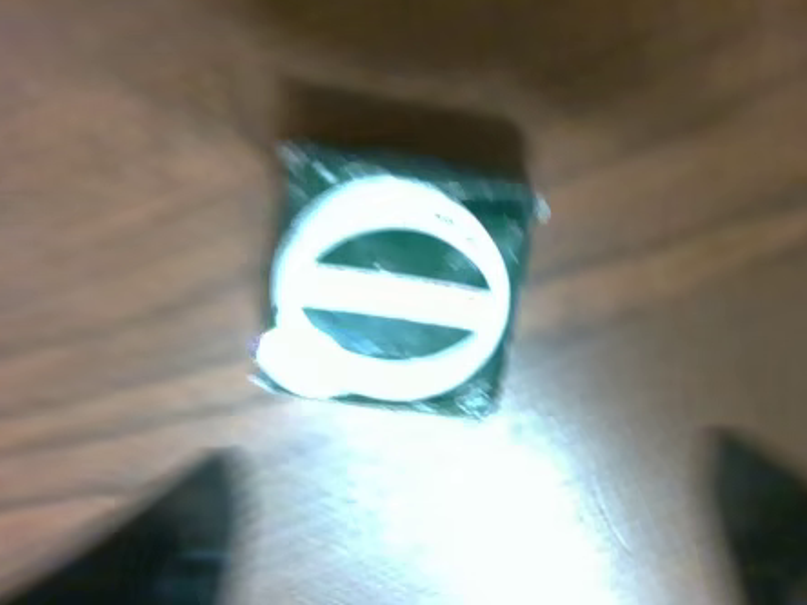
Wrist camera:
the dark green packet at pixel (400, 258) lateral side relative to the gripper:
left
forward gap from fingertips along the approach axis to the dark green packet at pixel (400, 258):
5.4cm
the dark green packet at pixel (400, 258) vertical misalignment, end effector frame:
up: 1.8cm
